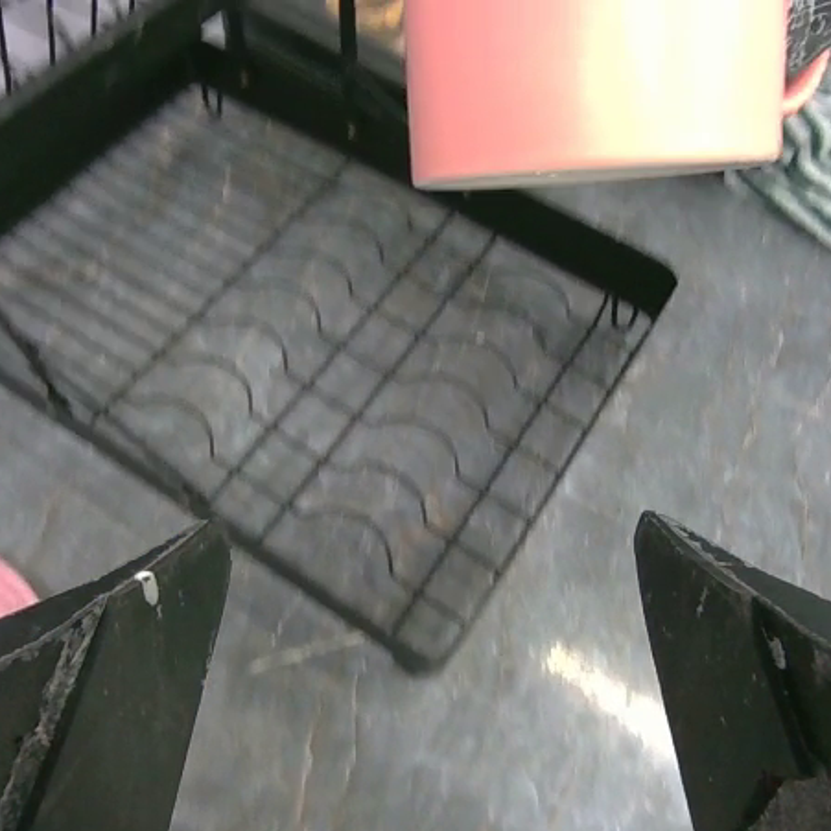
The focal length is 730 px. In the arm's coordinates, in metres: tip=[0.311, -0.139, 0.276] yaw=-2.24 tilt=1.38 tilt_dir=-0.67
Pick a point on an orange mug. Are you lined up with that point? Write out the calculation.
Orange mug: at (533, 93)
Going straight down, the gripper lands at: (427, 720)
Error right in the image ≈ 0.018 m
Error up in the image ≈ 0.064 m
Image right, in the arm's axes = (cos(yaw), sin(yaw)) = (cos(-2.24), sin(-2.24)) = (-0.620, -0.784)
Image up, in the arm's axes = (-sin(yaw), cos(yaw)) = (0.784, -0.620)
Move = error right * image right + error up * image up = 0.018 * (-0.620, -0.784) + 0.064 * (0.784, -0.620) = (0.039, -0.054) m
New position = tip + move = (0.311, -0.139) + (0.039, -0.054) = (0.350, -0.193) m
Distance to move = sqrt(0.039^2 + (-0.054)^2) = 0.067 m
Lined up (within 0.02 m)? 0.067 >= 0.02, so no
